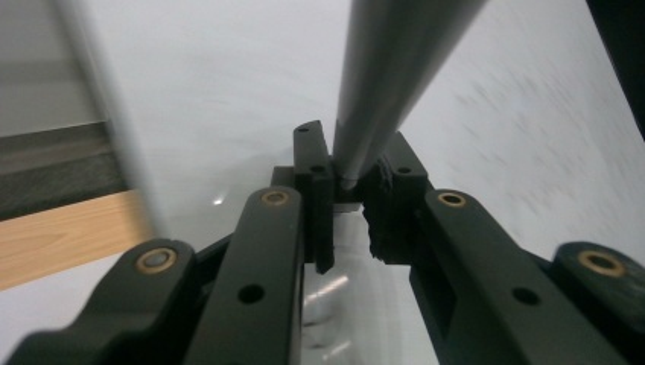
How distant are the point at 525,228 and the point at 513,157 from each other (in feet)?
0.134

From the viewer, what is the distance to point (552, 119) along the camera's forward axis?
0.222 meters

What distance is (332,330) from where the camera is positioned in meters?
0.112

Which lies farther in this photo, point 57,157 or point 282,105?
point 57,157

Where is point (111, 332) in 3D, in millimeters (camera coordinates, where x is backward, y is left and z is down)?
(-46, 29, 21)

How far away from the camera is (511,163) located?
0.612ft

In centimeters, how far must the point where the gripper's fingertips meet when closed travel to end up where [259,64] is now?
4.9

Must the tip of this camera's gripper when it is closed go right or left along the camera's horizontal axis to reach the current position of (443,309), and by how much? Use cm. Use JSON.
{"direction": "right", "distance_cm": 2.2}

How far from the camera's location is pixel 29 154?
1248mm

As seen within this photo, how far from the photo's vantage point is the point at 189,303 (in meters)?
0.061

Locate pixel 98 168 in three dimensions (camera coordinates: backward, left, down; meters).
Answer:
(-1.280, 0.877, -0.058)

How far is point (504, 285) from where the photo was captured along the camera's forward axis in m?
0.055

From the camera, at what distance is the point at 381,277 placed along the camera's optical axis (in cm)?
12.6

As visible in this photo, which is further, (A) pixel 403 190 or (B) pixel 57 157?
(B) pixel 57 157

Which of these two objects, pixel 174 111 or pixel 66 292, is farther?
pixel 66 292

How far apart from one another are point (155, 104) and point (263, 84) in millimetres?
37

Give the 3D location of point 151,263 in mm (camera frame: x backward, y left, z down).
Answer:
(-61, 32, 15)

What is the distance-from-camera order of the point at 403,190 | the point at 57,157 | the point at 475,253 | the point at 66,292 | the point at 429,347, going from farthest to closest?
the point at 57,157 > the point at 66,292 > the point at 429,347 > the point at 403,190 > the point at 475,253

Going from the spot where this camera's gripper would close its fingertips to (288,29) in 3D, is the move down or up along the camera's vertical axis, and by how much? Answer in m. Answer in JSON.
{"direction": "up", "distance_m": 0.056}

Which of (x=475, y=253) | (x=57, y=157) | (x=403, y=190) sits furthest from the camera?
(x=57, y=157)

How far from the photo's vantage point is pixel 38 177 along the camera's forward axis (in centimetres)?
118.6

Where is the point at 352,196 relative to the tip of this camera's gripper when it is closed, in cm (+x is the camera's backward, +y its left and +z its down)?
(0.4, -0.4, 0.9)

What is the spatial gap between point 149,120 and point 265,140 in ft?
0.119

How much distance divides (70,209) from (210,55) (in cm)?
29.2

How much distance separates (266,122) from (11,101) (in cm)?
150.9

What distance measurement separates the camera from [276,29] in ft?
0.419

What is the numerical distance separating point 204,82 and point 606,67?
35.5 centimetres
